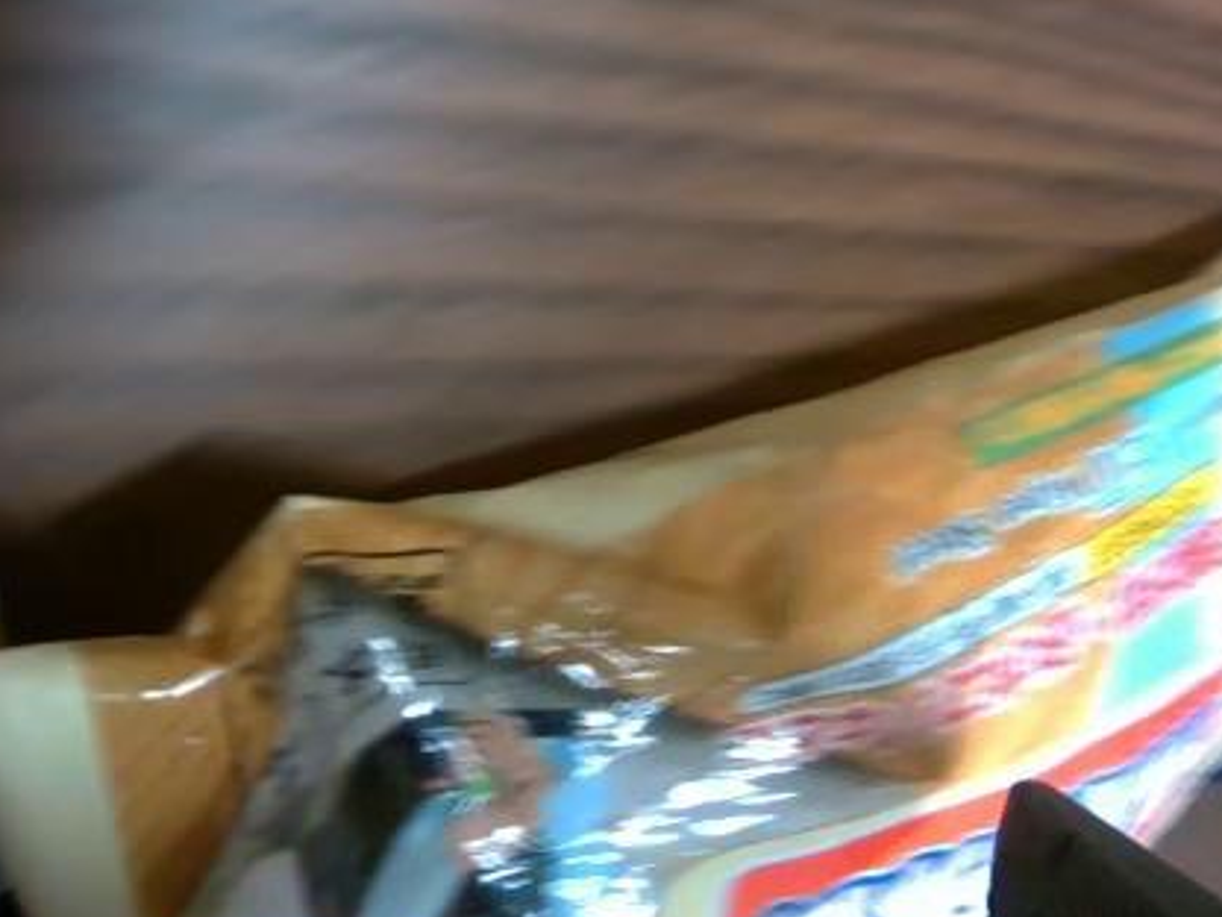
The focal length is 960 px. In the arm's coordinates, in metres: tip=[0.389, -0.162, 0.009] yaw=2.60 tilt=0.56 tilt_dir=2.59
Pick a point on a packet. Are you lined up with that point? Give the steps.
Packet: at (562, 753)
Where the gripper would land: (577, 834)
Offset right in the picture ≈ -0.003 m
Offset up in the picture ≈ 0.013 m
Picture right, in the arm's axes = (cos(yaw), sin(yaw)) = (cos(2.60), sin(2.60)) = (-0.857, 0.516)
Picture up, in the arm's axes = (-sin(yaw), cos(yaw)) = (-0.516, -0.857)
Move = offset right × picture right + offset up × picture up = -0.003 × (-0.857, 0.516) + 0.013 × (-0.516, -0.857) = (-0.004, -0.013) m
Goal = tip + move = (0.389, -0.162) + (-0.004, -0.013) = (0.385, -0.175) m
Length of the move = √((-0.004)² + (-0.013)²) = 0.014 m
Lined up (within 0.02 m)? 0.014 < 0.02, so yes
